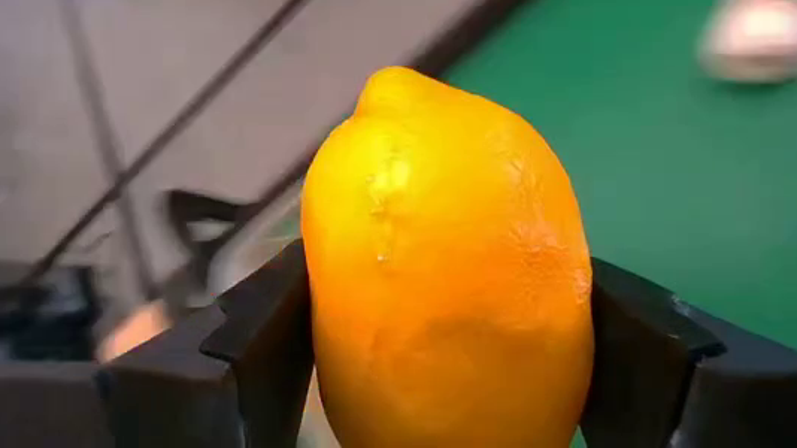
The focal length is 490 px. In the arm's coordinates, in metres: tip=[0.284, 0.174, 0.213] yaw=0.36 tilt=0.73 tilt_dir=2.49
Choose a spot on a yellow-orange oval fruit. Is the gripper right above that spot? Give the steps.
Yellow-orange oval fruit: at (445, 282)
Going straight down, the gripper lands at: (426, 269)
Error right in the picture ≈ 0.016 m
Error up in the picture ≈ -0.006 m
Picture right, in the arm's axes = (cos(yaw), sin(yaw)) = (cos(0.36), sin(0.36)) = (0.936, 0.352)
Picture up, in the arm's axes = (-sin(yaw), cos(yaw)) = (-0.352, 0.936)
Move = error right × picture right + error up × picture up = 0.016 × (0.936, 0.352) + (-0.006) × (-0.352, 0.936) = (0.017, 0.000) m
Goal = tip + move = (0.284, 0.174) + (0.017, 0.000) = (0.301, 0.174) m
Distance to move = √(0.017² + 0.000²) = 0.017 m
Lined up (within 0.02 m)? 0.017 < 0.02, so yes
